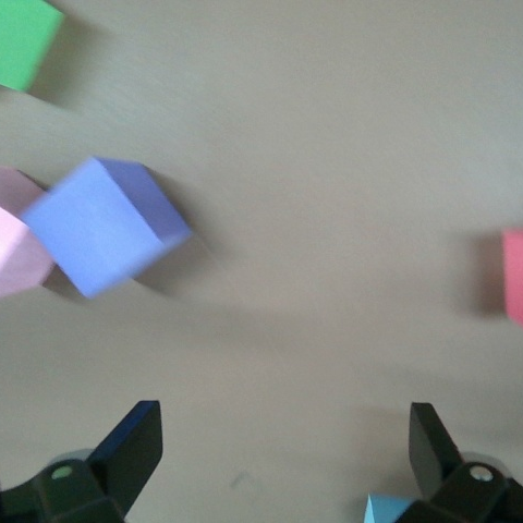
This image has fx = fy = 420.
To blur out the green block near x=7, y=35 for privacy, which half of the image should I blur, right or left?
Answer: Left.
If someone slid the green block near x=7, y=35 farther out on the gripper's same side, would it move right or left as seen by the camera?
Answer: Left.
